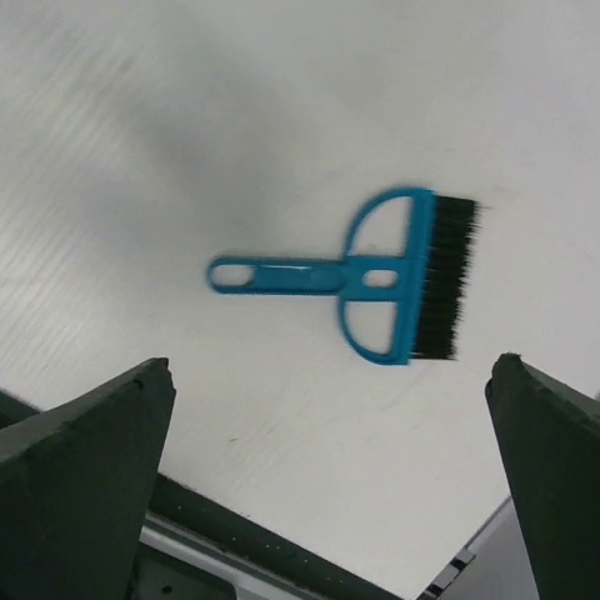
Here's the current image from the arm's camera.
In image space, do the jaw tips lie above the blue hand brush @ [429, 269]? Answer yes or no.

no

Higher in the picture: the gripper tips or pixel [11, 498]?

the gripper tips

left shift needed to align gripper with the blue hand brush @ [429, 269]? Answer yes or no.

no

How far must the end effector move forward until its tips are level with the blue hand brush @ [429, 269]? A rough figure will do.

14 cm

